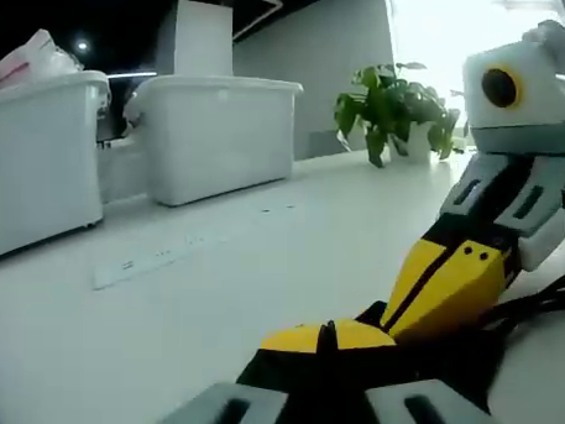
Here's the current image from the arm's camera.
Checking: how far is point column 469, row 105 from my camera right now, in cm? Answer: That's 11.8 centimetres.
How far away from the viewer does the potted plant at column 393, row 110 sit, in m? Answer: Depth: 0.593 metres.
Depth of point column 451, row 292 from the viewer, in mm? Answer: Estimated at 77 millimetres.
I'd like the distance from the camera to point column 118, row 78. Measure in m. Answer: Its depth is about 3.494 metres.
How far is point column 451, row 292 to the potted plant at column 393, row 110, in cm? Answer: The distance is about 63.3 centimetres.
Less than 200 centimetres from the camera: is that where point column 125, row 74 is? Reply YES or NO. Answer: NO.
